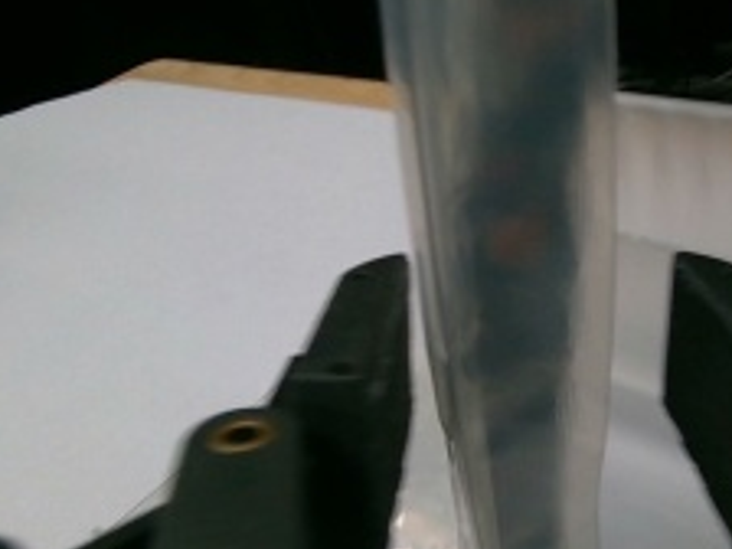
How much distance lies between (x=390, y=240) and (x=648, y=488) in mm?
189

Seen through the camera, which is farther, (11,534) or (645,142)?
(11,534)

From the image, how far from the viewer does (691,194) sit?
0.718 ft

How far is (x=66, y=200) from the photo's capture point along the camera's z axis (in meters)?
0.499

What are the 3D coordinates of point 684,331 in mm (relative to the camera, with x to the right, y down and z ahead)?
(41, 7, 87)

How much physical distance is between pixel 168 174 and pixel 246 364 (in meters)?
0.219

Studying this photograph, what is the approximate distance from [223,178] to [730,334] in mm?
423

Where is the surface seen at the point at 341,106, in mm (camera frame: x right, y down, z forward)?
(-16, -122, 523)

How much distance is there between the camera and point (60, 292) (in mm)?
407

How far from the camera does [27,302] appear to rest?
0.407 metres

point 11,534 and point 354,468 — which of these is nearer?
point 354,468

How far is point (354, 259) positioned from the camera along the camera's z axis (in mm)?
361

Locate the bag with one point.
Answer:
[508, 197]

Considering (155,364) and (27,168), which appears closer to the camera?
(155,364)

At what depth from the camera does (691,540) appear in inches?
7.90

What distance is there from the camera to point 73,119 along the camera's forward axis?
62.4 cm

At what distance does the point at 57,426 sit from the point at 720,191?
27.6cm

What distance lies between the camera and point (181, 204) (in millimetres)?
455
